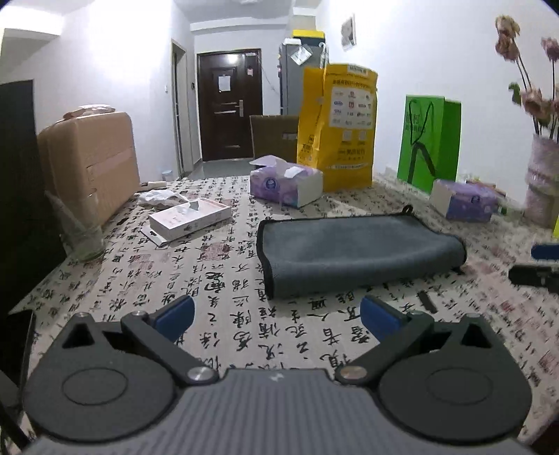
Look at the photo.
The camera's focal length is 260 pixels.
The grey towel at 356,250 is how far from the tan suitcase at 90,165?
Around 48.5 centimeters
I'd like the distance from the camera to the spot at pixel 372,83.
Around 52.3 centimeters
Is the grey towel at 356,250 nearer the camera than the spot at pixel 197,228, or is it the reverse?
The grey towel at 356,250
